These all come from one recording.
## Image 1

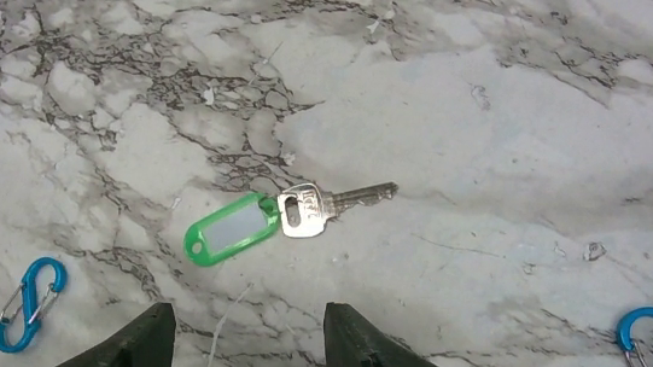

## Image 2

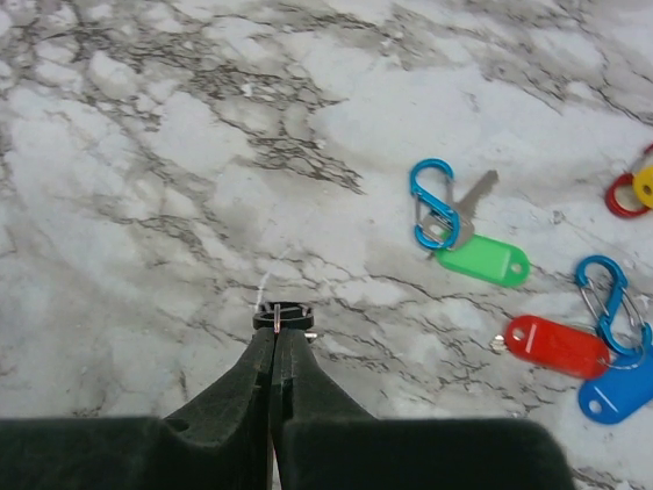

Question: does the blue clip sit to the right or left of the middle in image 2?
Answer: Right.

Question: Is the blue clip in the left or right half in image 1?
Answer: Left.

